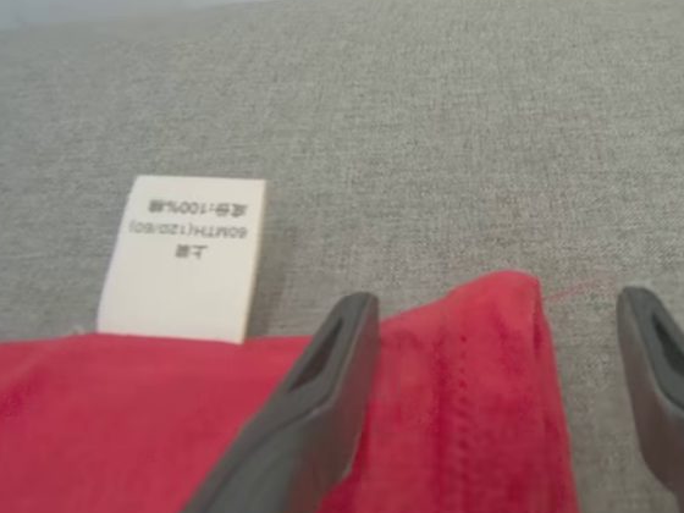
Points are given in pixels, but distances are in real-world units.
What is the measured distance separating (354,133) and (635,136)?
0.249ft

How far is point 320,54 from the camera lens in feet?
0.678

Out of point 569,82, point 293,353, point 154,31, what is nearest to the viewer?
point 293,353

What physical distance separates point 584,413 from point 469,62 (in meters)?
0.123

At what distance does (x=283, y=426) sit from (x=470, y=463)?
3.2 centimetres

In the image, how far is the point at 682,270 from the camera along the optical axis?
11.5 centimetres

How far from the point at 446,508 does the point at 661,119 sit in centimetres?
12.0

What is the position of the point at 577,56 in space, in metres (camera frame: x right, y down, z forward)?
(0.072, -0.063, 0.179)

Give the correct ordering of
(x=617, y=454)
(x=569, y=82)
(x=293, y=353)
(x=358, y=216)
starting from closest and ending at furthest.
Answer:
(x=617, y=454), (x=293, y=353), (x=358, y=216), (x=569, y=82)

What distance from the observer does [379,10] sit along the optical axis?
228mm

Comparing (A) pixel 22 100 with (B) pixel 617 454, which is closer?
(B) pixel 617 454

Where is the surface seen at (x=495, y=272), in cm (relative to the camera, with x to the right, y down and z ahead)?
(3.1, 0.3, 12.0)

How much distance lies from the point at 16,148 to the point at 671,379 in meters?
0.187

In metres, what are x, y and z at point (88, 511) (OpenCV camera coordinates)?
(-0.040, 0.042, 0.110)

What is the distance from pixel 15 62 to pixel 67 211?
102 mm

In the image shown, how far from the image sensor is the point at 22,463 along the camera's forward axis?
0.391 feet

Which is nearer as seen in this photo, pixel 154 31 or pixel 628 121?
pixel 628 121

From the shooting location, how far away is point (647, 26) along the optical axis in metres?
0.186

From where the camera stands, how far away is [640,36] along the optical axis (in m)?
0.181

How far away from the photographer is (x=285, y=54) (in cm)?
21.1

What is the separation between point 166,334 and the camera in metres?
0.125

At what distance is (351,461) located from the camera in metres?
0.094

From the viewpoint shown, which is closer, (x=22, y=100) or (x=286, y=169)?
(x=286, y=169)
